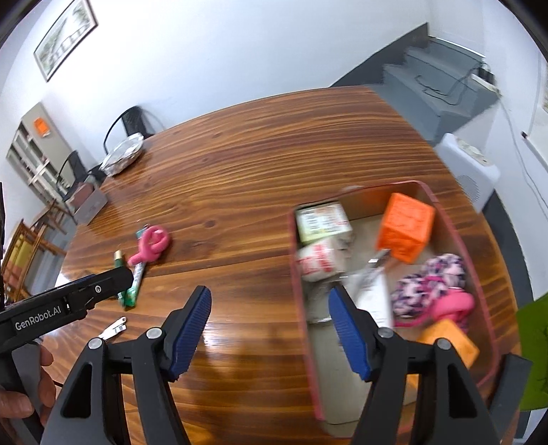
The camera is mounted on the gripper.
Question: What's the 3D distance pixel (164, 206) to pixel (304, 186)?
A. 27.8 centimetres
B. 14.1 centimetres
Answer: A

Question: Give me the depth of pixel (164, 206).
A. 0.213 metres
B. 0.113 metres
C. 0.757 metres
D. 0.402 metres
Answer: D

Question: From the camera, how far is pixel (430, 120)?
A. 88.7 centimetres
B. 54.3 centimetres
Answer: A

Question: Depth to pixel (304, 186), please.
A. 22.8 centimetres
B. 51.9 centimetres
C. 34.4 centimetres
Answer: C

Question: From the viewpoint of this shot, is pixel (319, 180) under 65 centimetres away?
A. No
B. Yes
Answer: B

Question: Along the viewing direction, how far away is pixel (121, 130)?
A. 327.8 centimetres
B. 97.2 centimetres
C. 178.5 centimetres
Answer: C

